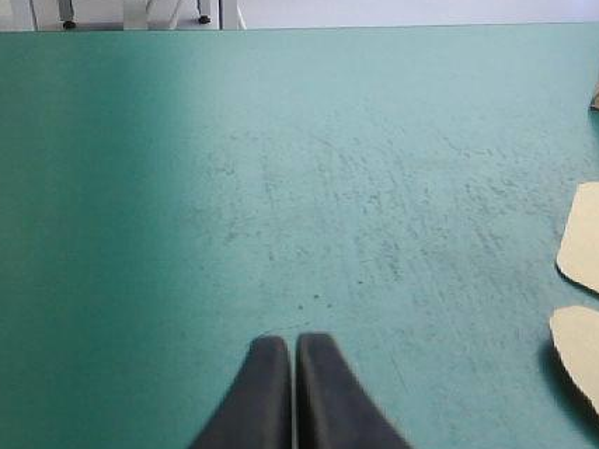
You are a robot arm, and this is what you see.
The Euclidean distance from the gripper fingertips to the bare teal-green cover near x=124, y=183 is forty-one centimetres.
